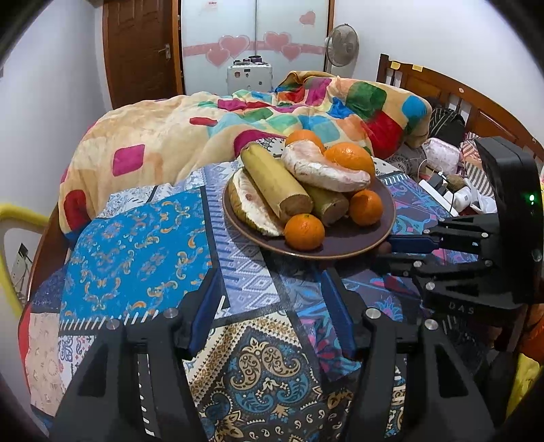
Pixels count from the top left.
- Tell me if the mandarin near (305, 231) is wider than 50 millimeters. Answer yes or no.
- no
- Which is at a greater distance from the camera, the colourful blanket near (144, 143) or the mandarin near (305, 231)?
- the colourful blanket
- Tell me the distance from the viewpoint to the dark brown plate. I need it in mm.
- about 186 millimeters
